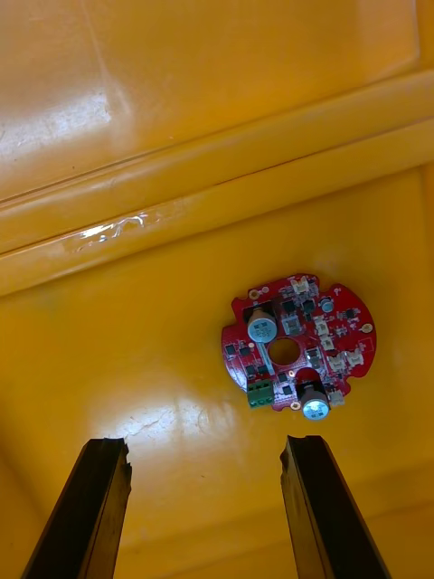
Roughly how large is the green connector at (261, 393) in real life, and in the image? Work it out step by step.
Actual size ≈ 1.7 cm
Endpoints: (247, 396), (273, 391)
Size in the image = √((273 - 247)² + (396 - 391)²) = 26 px
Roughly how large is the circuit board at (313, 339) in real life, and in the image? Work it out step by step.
Actual size ≈ 9.0 cm
Endpoints: (223, 347), (375, 335)
Size in the image = √((375 - 223)² + (347 - 335)²) = 152 px
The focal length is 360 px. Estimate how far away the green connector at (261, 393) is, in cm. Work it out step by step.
Depth = focal length · actual size / size in the image = 360 · 1.7 / 26 = 23.5 cm
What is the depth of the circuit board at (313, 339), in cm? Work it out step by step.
Depth = focal length · actual size / size in the image = 360 · 9.0 / 152 = 21.3 cm
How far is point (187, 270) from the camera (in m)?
0.204
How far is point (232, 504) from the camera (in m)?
0.266
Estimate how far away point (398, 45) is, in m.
0.174
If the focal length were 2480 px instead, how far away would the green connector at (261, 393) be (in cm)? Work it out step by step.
Depth = focal length · actual size / size in the image = 2480 · 1.7 / 26 = 162.2 cm
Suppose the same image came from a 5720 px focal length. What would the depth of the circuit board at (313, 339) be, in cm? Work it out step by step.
Depth = focal length · actual size / size in the image = 5720 · 9.0 / 152 = 338.7 cm
